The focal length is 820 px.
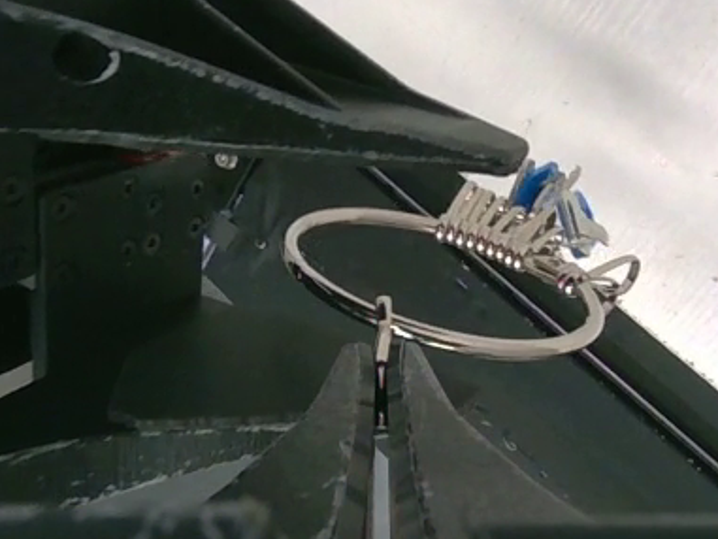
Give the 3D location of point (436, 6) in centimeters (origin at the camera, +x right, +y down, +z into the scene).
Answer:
(4.1, -13.7, 42.0)

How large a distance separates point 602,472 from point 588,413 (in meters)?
0.032

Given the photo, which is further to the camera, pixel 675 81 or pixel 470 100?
pixel 470 100

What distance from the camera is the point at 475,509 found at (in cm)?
7.4

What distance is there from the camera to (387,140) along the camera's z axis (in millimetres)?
146

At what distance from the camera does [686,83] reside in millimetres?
367

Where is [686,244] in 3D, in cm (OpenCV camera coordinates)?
(15.6, -1.2, 38.0)

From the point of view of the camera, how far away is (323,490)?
0.080m

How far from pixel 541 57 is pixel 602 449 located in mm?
204

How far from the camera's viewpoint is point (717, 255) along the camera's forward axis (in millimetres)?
374

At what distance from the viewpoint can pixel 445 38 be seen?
421 millimetres

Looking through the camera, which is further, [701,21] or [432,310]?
[432,310]

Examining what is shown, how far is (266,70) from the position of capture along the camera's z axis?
159mm

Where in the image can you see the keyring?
[328,285]

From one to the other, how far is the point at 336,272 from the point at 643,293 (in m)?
0.178

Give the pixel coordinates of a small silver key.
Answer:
[385, 326]

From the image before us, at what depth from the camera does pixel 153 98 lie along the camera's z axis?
135 millimetres

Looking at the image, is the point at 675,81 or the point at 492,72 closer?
the point at 675,81

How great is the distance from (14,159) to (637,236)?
31.1 centimetres
